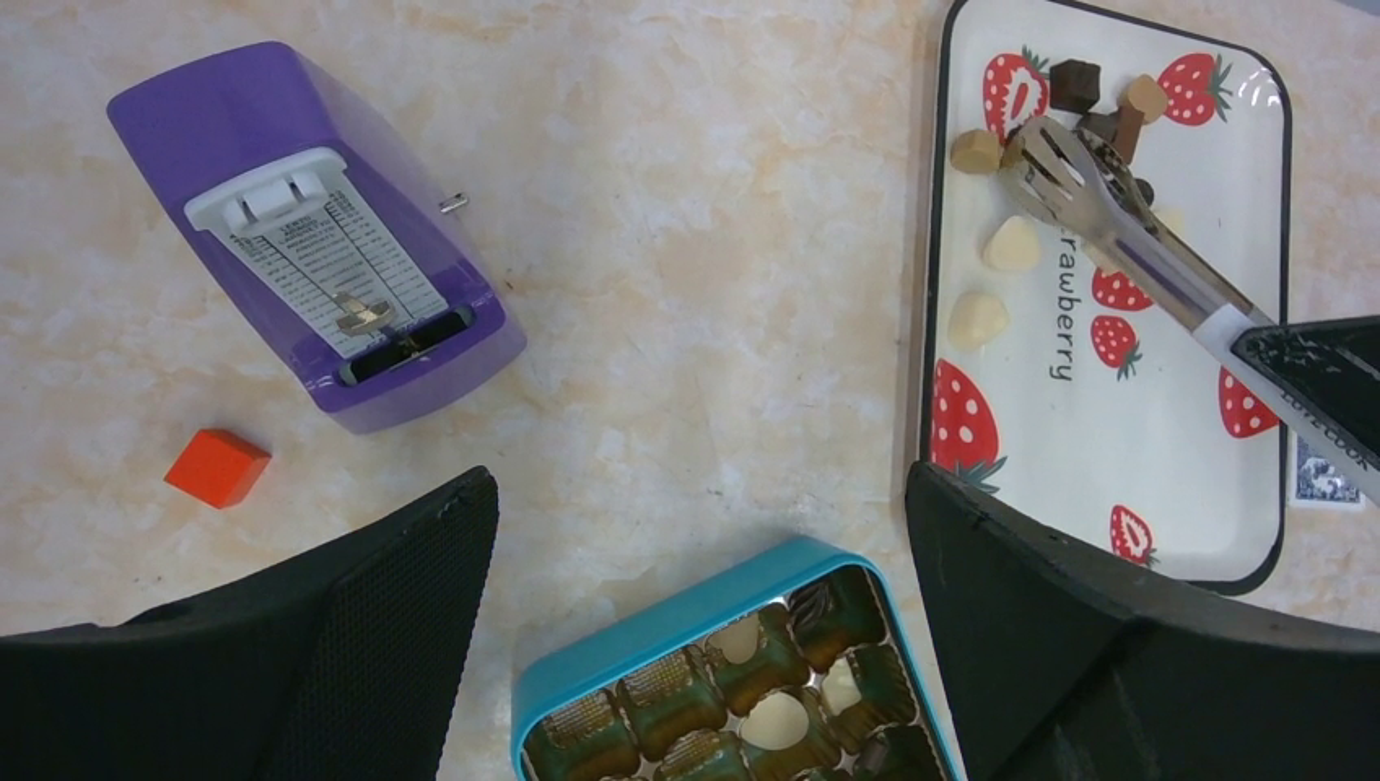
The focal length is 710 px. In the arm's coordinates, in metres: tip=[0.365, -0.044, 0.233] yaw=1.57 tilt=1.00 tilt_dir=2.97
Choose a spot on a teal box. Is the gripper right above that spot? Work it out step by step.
Teal box: pixel (581, 671)
Spot straight below the gripper: (592, 473)
Error right in the image ≈ -0.008 m
Error up in the image ≈ -0.086 m
Image right, in the arm's axes = (cos(yaw), sin(yaw)) = (cos(1.57), sin(1.57)) = (0.001, 1.000)
Image up, in the arm's axes = (-sin(yaw), cos(yaw)) = (-1.000, 0.001)
Move = error right * image right + error up * image up = -0.008 * (0.001, 1.000) + (-0.086) * (-1.000, 0.001) = (0.086, -0.008) m
Target = tip + move = (0.365, -0.044) + (0.086, -0.008) = (0.451, -0.052) m
Distance to move = sqrt(0.086^2 + (-0.008)^2) = 0.086 m
Lined up (within 0.02 m)? 0.086 >= 0.02, so no
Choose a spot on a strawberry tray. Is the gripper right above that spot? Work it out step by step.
Strawberry tray: pixel (1084, 415)
Spot straight below the gripper: (592, 473)
Error right in the image ≈ 0.297 m
Error up in the image ≈ 0.034 m
Image right, in the arm's axes = (cos(yaw), sin(yaw)) = (cos(1.57), sin(1.57)) = (0.001, 1.000)
Image up, in the arm's axes = (-sin(yaw), cos(yaw)) = (-1.000, 0.001)
Move = error right * image right + error up * image up = 0.297 * (0.001, 1.000) + 0.034 * (-1.000, 0.001) = (-0.034, 0.297) m
Target = tip + move = (0.365, -0.044) + (-0.034, 0.297) = (0.331, 0.253) m
Distance to move = sqrt((-0.034)^2 + 0.297^2) = 0.299 m
Lined up (within 0.02 m)? 0.299 >= 0.02, so no
